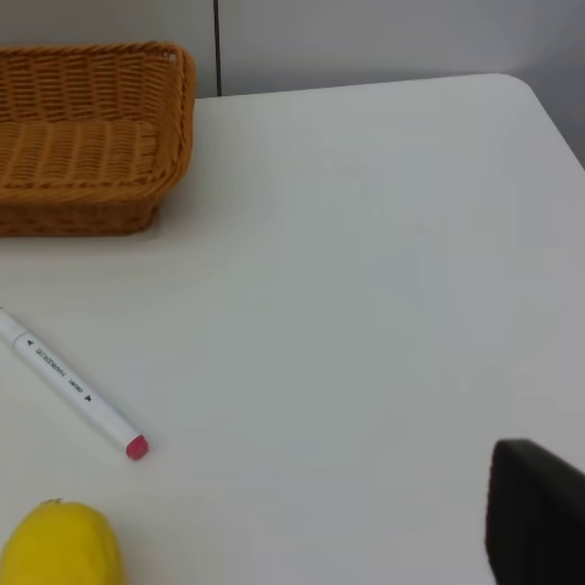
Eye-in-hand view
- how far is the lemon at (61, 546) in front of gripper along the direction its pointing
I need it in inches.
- 6.6 in from the fingertips.
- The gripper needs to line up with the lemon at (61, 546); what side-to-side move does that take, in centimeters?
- I'd say 6.8 cm to the left.
